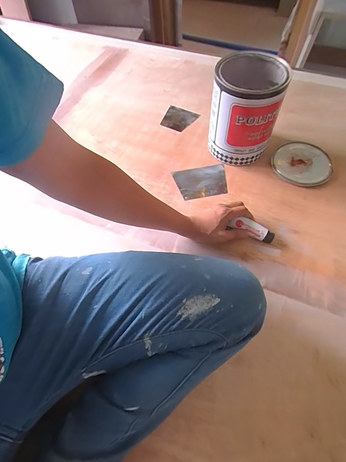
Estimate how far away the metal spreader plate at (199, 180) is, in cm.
66.9
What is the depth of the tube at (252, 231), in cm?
56.2
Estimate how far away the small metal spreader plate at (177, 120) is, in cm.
79.1
